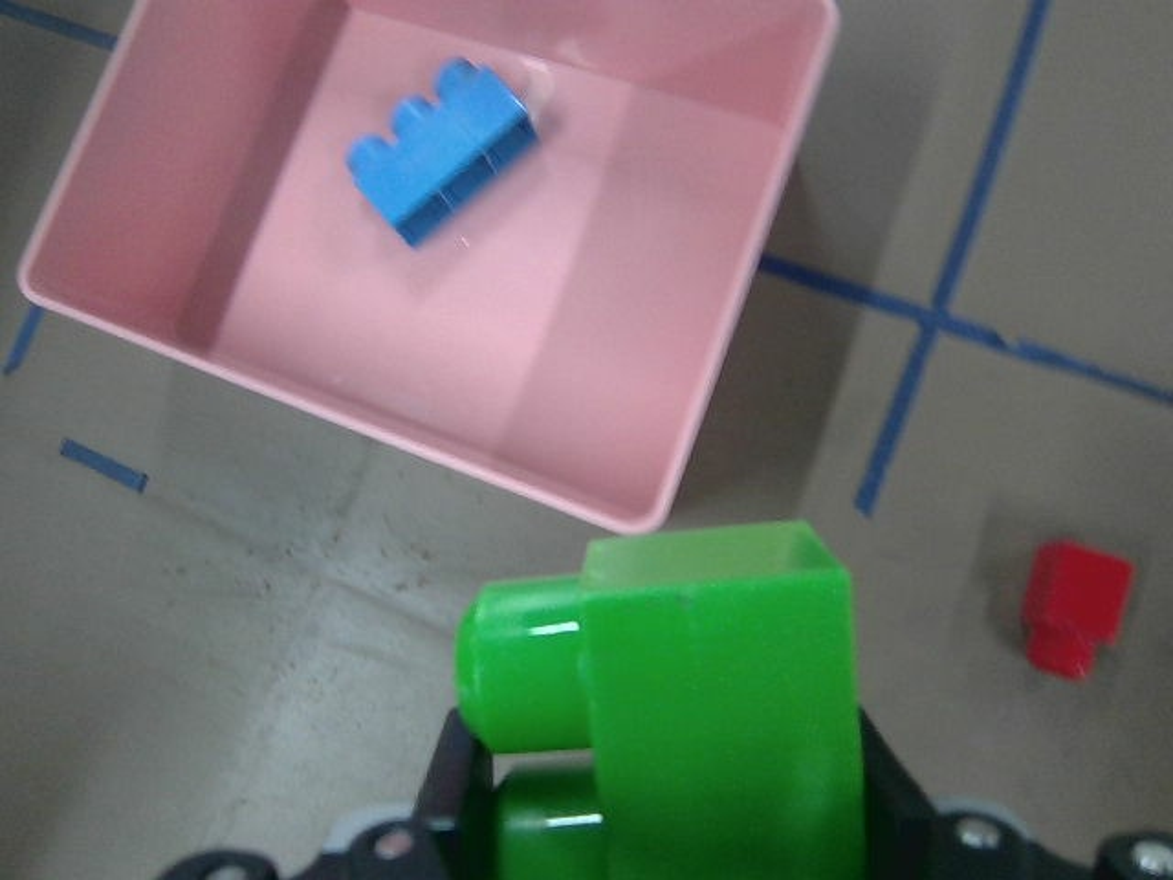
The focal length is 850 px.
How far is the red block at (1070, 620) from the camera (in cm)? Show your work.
True size ≈ 5.8 cm
Edges: (1056, 674), (1089, 548)
Size in pixels = √((1089 − 1056)² + (674 − 548)²) = 130 px
Depth = focal length × true size / size in pixels = 850 × 5.8 / 130 = 37.9 cm
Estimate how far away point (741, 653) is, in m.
0.120
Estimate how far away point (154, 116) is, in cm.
43.8
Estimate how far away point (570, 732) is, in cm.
13.1
